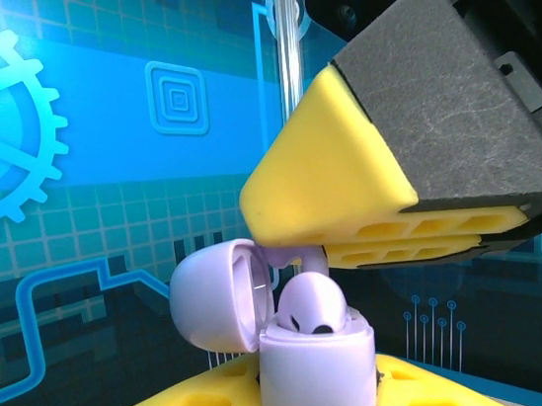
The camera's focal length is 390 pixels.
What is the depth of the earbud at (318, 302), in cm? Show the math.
Physical size ~ 1.3 cm
Opposite edges: (278, 302), (346, 302)
Size in the image = 346 - 278 = 68 px
Depth = focal length * physical size / size in the image = 390 * 1.3 / 68 = 7.5 cm
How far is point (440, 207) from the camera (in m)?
0.073
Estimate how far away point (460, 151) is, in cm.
7.3
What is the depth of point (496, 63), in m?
0.082
